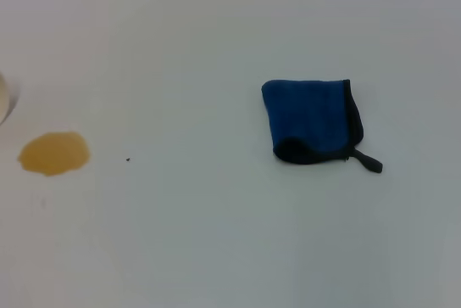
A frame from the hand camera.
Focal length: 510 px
Starting at the stain in the picture, which horizontal direction leads away from the rag, right or left?
left

To push the stain off the nearer of the photo's left and right edges, which side of it do I poke, left or right?
right

After a quarter turn to the right, which edge would the rag be closer to, the bottom or top?
bottom

